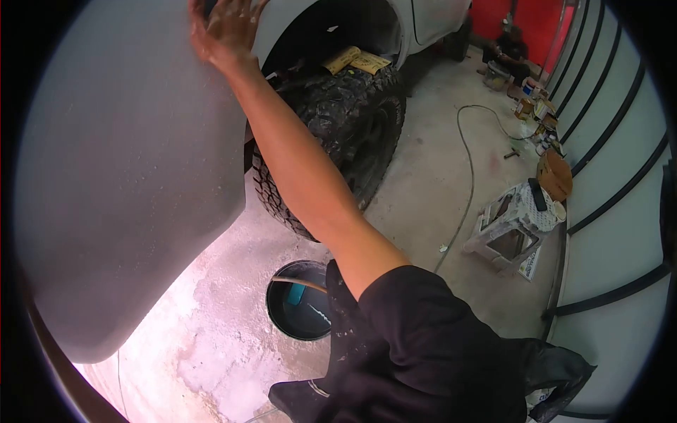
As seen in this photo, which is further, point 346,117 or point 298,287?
point 298,287

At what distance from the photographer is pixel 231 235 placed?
126.0 centimetres

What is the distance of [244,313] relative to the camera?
104.2cm

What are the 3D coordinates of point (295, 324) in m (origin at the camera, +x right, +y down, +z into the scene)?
(-0.226, 0.507, 0.903)

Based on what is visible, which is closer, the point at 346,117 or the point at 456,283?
the point at 346,117

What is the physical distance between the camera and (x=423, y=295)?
7.01 inches

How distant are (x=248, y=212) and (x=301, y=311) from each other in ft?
2.409

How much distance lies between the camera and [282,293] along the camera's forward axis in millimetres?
898

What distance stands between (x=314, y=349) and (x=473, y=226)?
46.67 inches

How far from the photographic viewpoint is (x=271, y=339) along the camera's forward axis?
989mm

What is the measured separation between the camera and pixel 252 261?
1.185 metres

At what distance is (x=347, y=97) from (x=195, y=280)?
4.501 ft

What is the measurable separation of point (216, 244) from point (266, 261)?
1.284 ft

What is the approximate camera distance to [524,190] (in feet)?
2.464

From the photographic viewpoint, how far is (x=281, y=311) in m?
0.890

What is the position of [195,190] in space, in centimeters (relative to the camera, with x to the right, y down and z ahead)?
(-26.4, -4.5, 31.6)

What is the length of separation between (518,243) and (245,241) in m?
1.777

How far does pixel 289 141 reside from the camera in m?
0.230

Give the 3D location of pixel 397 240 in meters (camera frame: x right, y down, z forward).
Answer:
(0.301, 0.141, 1.223)

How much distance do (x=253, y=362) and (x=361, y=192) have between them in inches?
44.32
